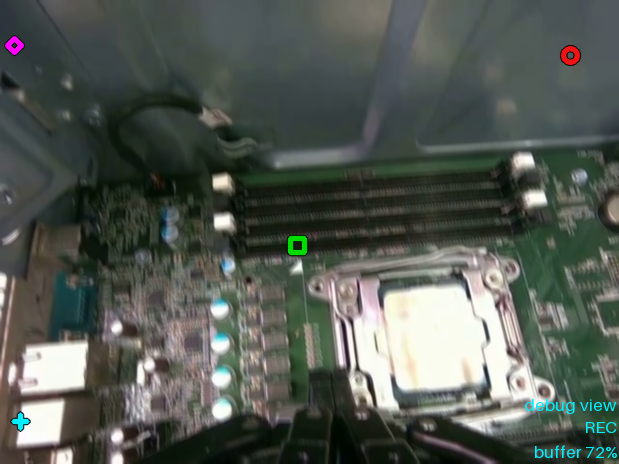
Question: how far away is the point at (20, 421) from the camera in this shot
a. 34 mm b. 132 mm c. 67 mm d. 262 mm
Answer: b

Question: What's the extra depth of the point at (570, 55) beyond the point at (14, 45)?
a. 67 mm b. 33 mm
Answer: b

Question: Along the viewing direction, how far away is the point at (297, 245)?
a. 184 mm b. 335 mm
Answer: a

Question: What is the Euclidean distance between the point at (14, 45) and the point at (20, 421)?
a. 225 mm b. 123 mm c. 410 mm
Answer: b

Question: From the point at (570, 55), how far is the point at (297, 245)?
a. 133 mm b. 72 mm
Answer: a

